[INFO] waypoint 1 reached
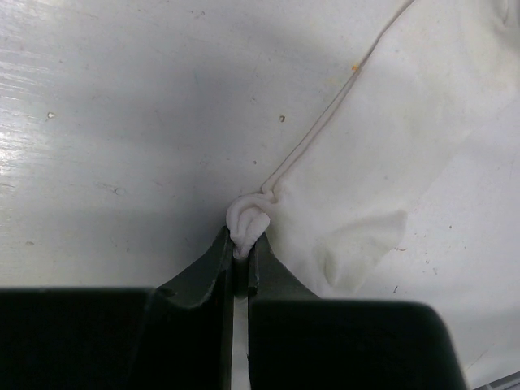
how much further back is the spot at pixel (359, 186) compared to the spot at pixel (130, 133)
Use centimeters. By about 6.1 centimeters.
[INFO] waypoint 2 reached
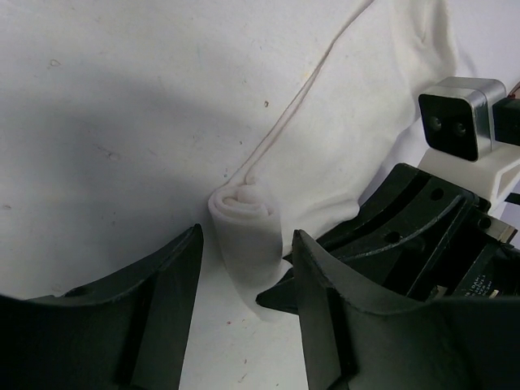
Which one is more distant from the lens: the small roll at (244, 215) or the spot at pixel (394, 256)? The spot at pixel (394, 256), by depth.
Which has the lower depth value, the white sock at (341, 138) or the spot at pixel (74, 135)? The spot at pixel (74, 135), it seems.
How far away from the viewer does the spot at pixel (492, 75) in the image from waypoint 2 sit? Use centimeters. The depth is 33.1 centimeters.
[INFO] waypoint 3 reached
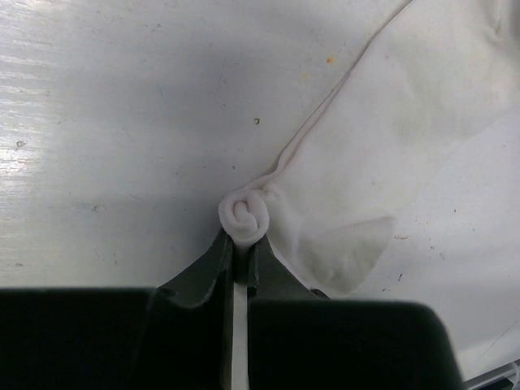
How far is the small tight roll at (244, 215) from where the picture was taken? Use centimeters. The small tight roll at (244, 215) sits about 14.2 centimeters away.
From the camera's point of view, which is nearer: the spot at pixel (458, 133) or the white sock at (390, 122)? Looks like the white sock at (390, 122).
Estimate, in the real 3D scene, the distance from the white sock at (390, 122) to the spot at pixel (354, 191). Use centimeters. I'd say 4.2 centimeters.
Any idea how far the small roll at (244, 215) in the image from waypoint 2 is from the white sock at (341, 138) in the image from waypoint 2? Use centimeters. About 9.0 centimeters apart.
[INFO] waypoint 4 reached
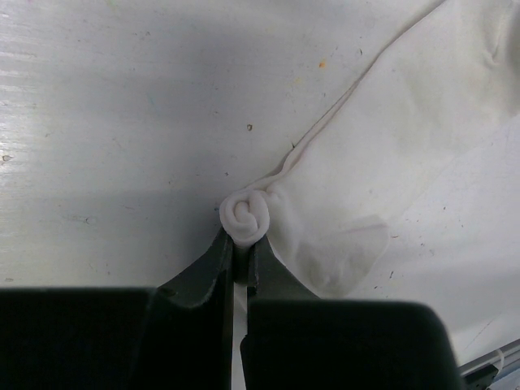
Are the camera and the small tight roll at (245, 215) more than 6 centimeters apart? Yes
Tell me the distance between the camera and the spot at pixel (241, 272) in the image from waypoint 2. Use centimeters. Roughly 16.9 centimeters from the viewpoint.
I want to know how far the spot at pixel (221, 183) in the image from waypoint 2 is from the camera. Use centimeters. Around 15.4 centimeters.
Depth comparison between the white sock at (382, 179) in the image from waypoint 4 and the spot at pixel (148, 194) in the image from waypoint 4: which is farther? That's the white sock at (382, 179) in the image from waypoint 4.
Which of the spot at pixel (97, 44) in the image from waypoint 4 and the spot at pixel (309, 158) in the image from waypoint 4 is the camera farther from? The farther one is the spot at pixel (309, 158) in the image from waypoint 4.
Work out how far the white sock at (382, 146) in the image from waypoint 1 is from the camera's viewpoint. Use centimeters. Roughly 17.5 centimeters.
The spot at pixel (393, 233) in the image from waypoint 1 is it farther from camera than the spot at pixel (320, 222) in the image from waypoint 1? Yes
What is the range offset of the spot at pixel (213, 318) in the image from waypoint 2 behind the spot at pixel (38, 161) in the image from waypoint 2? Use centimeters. Close to 7.6 centimeters.
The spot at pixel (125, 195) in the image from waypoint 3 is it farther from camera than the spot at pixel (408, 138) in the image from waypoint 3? No
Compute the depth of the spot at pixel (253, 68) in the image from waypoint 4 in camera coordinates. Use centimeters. I'd say 12.9 centimeters.
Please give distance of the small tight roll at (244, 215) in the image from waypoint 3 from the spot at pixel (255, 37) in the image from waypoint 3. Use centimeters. roughly 7.4 centimeters
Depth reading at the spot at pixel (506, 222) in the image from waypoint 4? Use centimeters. Approximately 29.3 centimeters.
